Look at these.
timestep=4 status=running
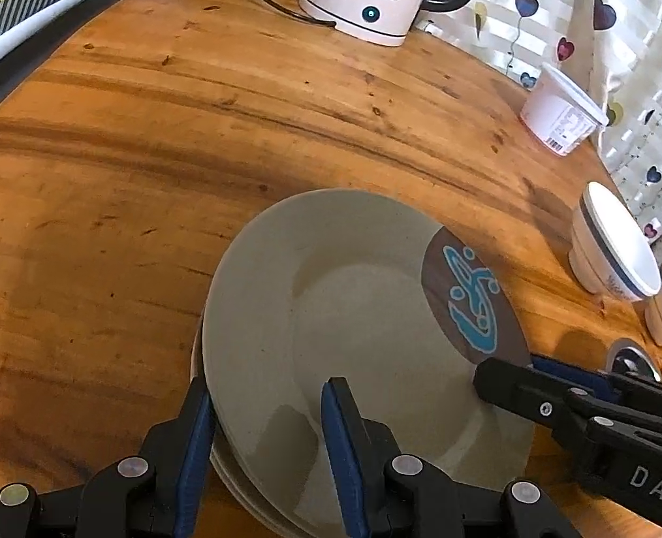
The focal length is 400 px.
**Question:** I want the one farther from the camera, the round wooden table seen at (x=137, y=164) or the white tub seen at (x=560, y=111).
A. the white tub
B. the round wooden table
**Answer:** A. the white tub

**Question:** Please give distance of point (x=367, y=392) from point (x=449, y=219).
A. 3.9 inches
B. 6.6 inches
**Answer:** B. 6.6 inches

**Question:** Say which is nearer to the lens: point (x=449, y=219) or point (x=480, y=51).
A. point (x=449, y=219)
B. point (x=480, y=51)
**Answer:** A. point (x=449, y=219)

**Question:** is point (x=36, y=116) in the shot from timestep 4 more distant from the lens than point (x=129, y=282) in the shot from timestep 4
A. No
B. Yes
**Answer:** B. Yes

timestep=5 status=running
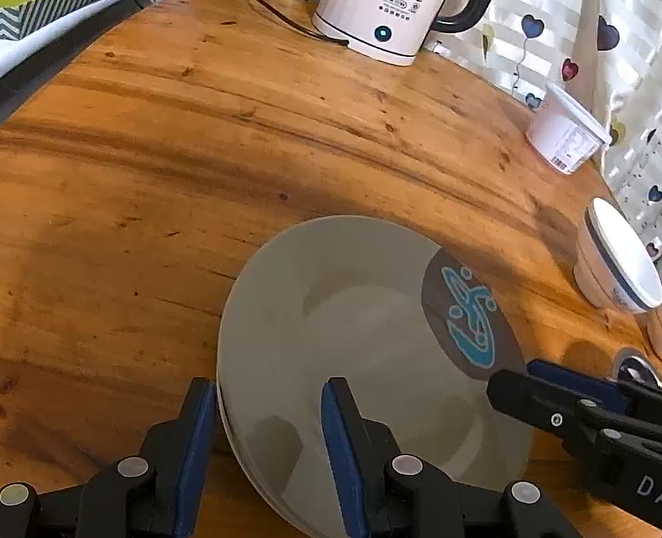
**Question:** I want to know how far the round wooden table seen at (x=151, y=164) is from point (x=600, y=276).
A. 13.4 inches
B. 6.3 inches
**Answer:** A. 13.4 inches

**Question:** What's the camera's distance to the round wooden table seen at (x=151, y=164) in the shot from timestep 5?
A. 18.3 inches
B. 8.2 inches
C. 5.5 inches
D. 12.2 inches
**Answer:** B. 8.2 inches

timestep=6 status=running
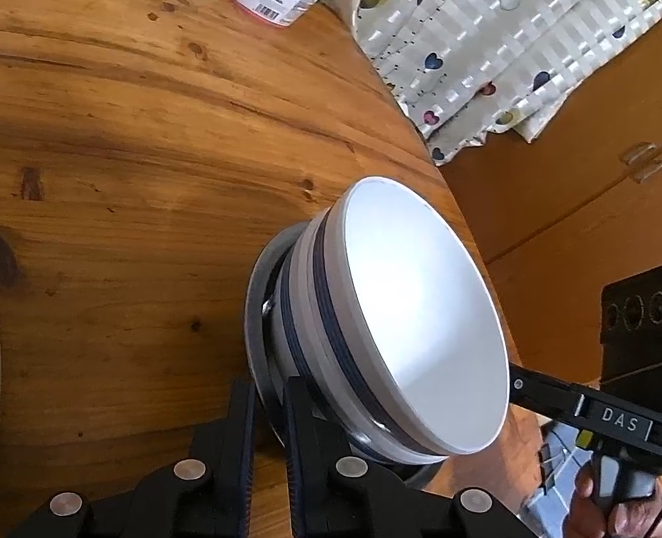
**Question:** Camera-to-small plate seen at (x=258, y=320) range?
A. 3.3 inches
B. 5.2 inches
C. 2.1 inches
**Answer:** B. 5.2 inches

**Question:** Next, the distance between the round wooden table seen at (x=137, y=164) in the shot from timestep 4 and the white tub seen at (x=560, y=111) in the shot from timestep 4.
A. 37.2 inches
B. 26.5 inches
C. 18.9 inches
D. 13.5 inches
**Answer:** C. 18.9 inches

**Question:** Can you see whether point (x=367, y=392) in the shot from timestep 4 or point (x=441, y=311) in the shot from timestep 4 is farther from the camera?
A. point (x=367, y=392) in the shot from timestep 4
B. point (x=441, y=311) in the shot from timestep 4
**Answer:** B. point (x=441, y=311) in the shot from timestep 4

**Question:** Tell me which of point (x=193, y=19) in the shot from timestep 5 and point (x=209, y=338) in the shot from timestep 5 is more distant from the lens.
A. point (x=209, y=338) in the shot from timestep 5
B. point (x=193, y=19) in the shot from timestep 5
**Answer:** B. point (x=193, y=19) in the shot from timestep 5

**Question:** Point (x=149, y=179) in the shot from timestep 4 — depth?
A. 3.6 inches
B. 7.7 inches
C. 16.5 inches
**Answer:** B. 7.7 inches

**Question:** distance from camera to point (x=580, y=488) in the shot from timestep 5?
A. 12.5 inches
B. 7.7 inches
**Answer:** B. 7.7 inches

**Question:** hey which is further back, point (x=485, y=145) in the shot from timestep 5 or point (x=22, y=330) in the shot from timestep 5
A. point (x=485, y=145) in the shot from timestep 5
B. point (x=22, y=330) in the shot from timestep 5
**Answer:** A. point (x=485, y=145) in the shot from timestep 5

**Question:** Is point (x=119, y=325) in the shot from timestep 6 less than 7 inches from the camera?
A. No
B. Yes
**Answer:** B. Yes

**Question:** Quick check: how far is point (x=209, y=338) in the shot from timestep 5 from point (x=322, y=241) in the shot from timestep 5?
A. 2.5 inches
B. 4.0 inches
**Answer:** A. 2.5 inches

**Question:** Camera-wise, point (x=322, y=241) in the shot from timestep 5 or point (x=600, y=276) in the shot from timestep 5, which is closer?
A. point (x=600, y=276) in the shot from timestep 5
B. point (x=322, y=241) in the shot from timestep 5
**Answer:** B. point (x=322, y=241) in the shot from timestep 5

